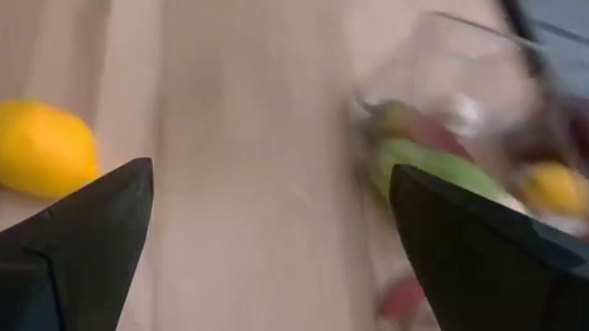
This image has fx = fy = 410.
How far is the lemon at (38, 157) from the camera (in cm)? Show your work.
Actual size ≈ 5.3 cm
Endpoints: (38, 101), (38, 197)
Size in the image = 197 - 101 = 96 px
Distance from the camera = focal length · actual size / size in the image = 410 · 5.3 / 96 = 22.6 cm
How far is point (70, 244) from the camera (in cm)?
6.3
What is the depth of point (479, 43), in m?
0.355
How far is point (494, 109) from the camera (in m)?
0.442
